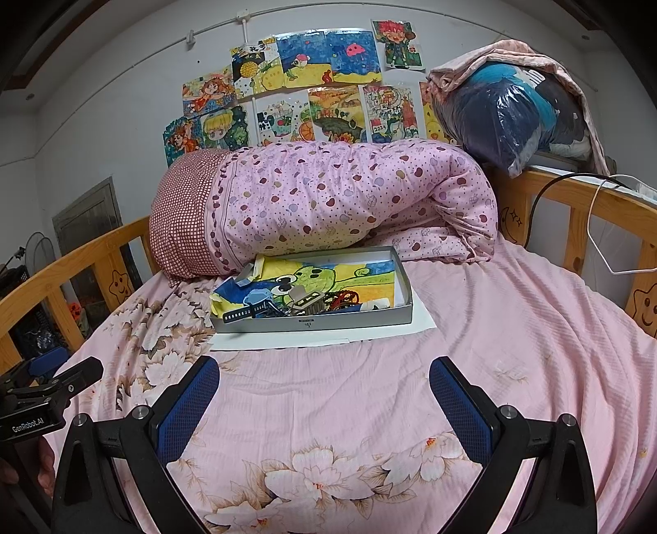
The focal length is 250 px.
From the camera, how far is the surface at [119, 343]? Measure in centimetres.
37.3 centimetres.
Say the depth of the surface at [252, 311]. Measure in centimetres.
40.6 centimetres.
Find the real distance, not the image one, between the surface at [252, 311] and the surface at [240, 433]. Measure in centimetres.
20.8 centimetres.
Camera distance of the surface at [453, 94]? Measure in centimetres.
47.1 centimetres.
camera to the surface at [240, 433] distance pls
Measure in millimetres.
240 millimetres.
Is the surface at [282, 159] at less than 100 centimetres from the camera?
Yes.
